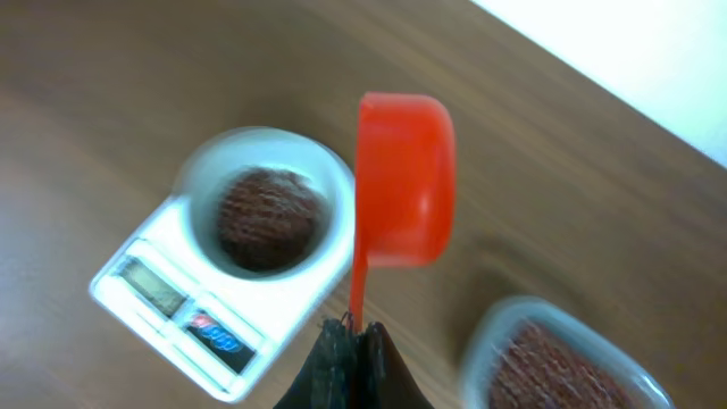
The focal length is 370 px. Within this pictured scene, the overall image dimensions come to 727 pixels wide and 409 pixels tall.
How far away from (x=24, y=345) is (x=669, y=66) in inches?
26.82

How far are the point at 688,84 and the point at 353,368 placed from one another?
51.9 centimetres

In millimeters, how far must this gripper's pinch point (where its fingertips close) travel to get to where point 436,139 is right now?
56

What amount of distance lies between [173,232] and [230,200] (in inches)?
2.47

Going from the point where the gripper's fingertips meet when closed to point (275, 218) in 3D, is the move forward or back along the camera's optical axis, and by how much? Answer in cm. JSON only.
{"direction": "forward", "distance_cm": 21.5}

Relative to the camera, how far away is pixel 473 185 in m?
0.399

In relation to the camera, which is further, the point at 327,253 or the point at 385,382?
the point at 327,253

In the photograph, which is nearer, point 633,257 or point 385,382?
point 385,382

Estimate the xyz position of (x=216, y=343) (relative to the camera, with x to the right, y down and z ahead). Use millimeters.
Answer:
(-120, 116, 305)

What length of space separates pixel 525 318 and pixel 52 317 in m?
0.394

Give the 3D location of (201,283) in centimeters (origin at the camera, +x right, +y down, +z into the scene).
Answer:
(-13.6, 6.8, 31.4)

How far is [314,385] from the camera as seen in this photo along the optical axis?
61 millimetres

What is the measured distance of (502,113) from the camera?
0.432 m

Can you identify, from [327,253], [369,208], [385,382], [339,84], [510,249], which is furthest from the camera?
[339,84]

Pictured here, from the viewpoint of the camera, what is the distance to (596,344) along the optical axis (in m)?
0.290

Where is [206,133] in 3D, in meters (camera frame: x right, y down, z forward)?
(-0.157, -0.072, 0.375)

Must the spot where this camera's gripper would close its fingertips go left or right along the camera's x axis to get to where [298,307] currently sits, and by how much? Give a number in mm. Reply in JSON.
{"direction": "left", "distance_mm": 53}

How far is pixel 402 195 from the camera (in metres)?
0.095

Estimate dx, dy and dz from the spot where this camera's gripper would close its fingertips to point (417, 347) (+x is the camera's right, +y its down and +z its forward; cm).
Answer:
(5.3, 9.9, 24.9)

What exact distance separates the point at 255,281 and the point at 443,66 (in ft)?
1.088

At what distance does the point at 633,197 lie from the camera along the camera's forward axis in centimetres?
42.4

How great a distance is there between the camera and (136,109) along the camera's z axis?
372 millimetres

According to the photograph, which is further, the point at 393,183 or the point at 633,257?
the point at 633,257

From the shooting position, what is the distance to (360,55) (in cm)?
42.8

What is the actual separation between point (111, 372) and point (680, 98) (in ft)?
2.113

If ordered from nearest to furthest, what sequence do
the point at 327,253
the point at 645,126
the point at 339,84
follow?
the point at 327,253 < the point at 339,84 < the point at 645,126

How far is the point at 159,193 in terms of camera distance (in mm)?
351
